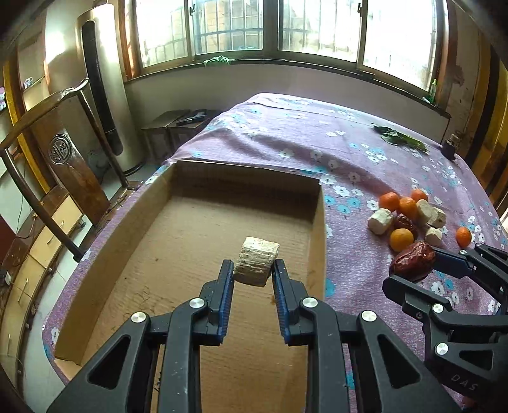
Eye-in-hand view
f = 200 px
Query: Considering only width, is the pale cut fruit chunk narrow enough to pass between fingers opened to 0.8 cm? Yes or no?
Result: No.
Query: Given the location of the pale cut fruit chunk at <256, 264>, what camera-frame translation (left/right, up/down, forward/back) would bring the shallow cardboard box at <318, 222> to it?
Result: Left: 7.1 cm, then down: 1.9 cm, then back: 10.3 cm.
